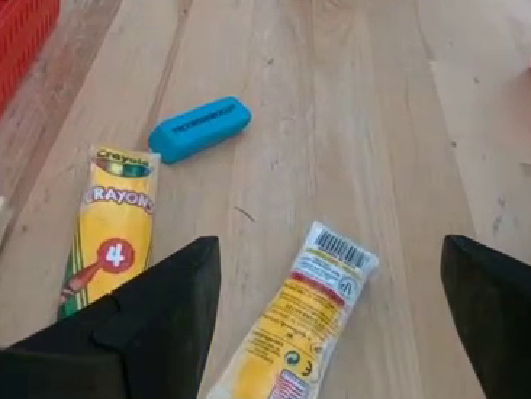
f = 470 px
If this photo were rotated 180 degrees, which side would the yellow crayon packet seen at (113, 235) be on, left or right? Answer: right
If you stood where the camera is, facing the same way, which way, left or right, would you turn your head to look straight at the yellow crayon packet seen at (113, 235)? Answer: left
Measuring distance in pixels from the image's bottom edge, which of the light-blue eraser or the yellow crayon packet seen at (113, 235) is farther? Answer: the light-blue eraser
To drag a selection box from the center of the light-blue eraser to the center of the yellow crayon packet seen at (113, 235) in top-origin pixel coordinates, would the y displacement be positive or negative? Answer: positive
